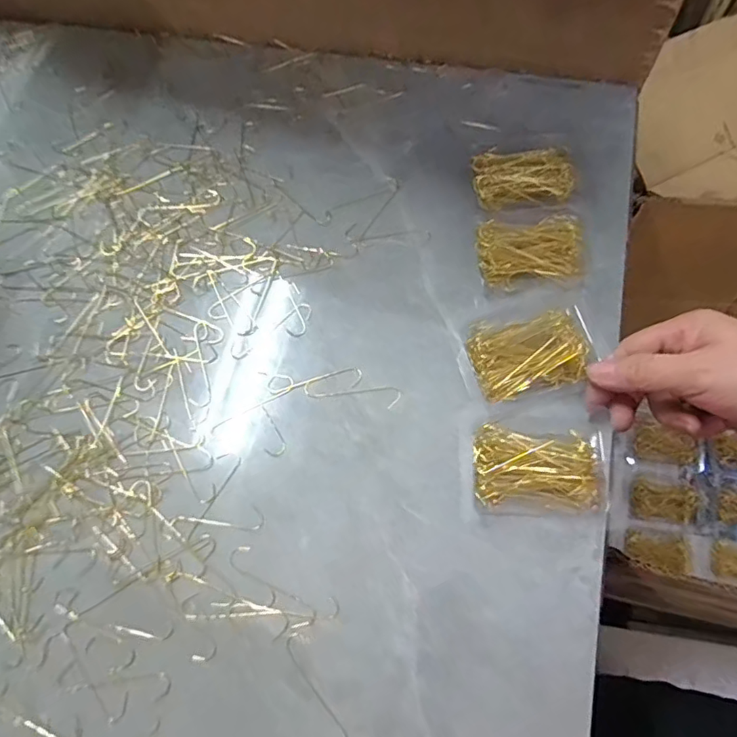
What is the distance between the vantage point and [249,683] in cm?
28.4

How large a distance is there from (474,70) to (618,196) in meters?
0.17

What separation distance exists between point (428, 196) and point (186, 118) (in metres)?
0.22

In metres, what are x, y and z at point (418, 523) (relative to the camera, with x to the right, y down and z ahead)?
(0.030, 0.093, 0.310)

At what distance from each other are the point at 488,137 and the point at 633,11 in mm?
133

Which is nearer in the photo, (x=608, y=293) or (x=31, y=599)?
(x=31, y=599)

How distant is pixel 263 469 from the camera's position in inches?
13.23

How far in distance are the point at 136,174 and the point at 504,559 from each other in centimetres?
40.6

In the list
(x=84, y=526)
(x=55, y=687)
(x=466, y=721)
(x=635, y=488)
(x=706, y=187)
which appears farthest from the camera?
(x=706, y=187)

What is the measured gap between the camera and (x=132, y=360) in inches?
14.89

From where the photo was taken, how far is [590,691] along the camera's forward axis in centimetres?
26.3

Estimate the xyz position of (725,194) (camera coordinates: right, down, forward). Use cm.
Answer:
(49.7, -24.0, 73.7)

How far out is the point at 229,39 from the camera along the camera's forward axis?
51.9 centimetres

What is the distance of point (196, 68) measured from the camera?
50.7cm

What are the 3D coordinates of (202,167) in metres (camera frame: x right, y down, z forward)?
(-0.132, -0.158, 0.450)

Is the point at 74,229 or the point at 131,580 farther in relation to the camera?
the point at 74,229

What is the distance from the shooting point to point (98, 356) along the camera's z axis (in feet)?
1.25

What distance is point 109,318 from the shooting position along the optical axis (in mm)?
397

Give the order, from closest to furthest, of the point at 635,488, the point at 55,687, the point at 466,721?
the point at 466,721
the point at 55,687
the point at 635,488

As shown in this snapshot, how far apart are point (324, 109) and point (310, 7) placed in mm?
84

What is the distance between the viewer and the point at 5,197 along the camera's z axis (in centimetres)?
45.5

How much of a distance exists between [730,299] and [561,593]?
0.47 meters
